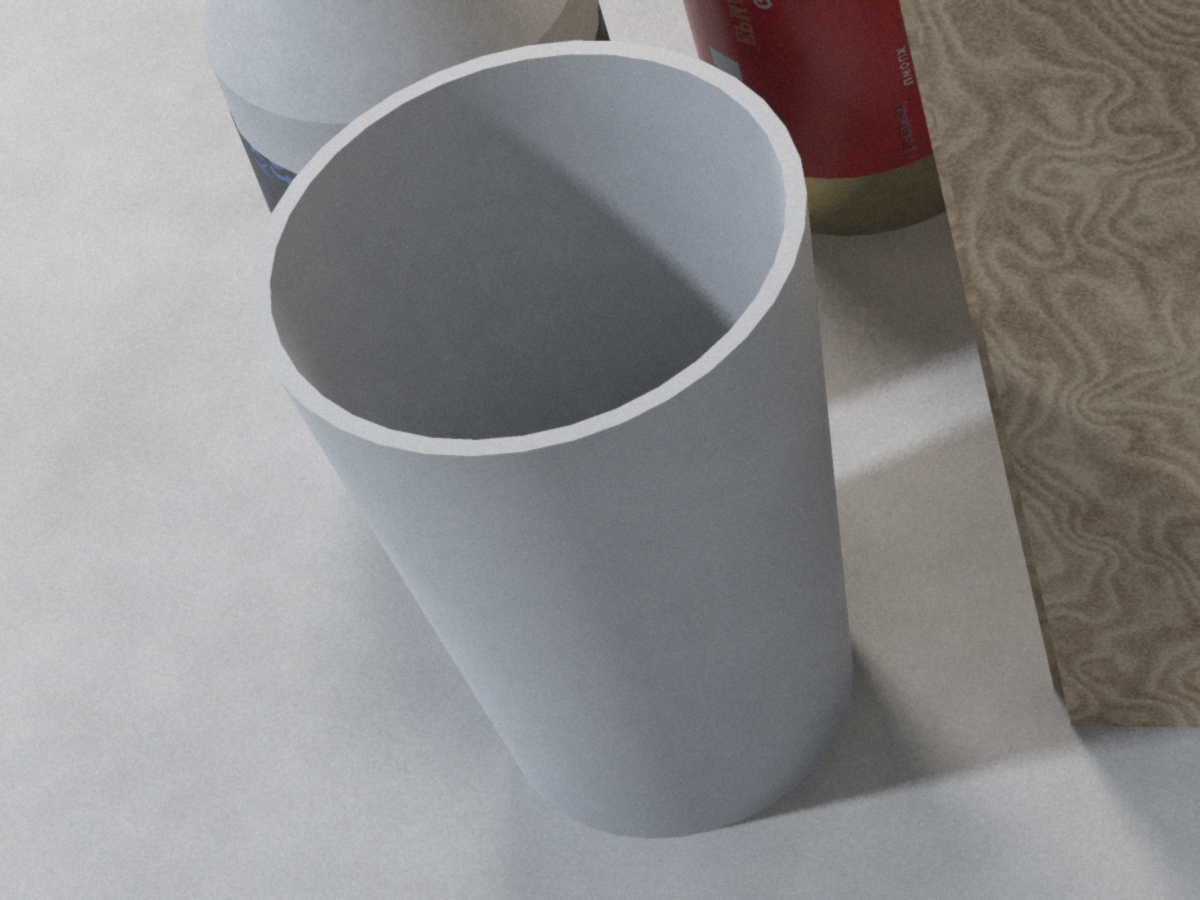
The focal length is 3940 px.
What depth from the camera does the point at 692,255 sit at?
624 millimetres

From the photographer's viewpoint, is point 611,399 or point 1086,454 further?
point 611,399

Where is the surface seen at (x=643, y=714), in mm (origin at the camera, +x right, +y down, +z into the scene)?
(7, 41, 609)

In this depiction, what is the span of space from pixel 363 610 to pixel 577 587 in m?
0.115

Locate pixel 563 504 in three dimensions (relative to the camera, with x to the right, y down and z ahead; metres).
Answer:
(-0.005, 0.008, 0.562)

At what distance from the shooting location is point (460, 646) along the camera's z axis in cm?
61.0

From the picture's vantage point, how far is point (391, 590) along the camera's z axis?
2.261ft

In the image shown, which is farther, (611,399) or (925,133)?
(925,133)

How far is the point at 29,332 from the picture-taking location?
0.753 meters

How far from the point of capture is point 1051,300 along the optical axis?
0.561 m

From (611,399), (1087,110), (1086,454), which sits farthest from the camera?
(611,399)

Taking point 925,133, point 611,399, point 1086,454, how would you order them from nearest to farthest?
1. point 1086,454
2. point 611,399
3. point 925,133

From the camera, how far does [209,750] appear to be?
0.674 meters

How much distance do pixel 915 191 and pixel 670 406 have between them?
6.79 inches

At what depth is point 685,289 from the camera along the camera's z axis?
2.067ft

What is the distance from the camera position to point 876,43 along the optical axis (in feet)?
2.252

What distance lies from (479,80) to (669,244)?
4.2cm

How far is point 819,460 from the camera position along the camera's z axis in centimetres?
60.0

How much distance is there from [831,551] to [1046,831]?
0.057m

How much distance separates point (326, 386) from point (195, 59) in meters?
0.212

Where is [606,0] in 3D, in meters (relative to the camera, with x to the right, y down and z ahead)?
(0.001, -0.089, 0.779)

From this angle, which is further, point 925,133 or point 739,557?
point 925,133

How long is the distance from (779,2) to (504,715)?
13.9 centimetres
